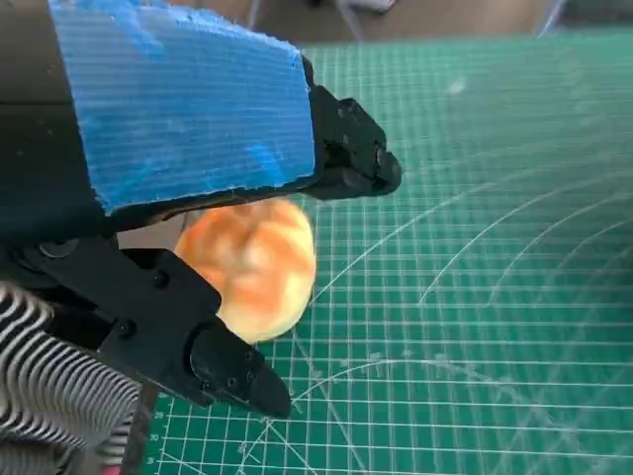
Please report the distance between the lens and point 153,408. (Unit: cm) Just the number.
19.1

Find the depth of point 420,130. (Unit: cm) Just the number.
26.4

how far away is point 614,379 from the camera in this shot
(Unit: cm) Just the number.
17.5

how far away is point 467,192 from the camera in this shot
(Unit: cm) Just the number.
23.4

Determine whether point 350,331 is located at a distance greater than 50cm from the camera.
no

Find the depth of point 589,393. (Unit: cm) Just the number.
17.3

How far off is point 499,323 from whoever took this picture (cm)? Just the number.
19.3

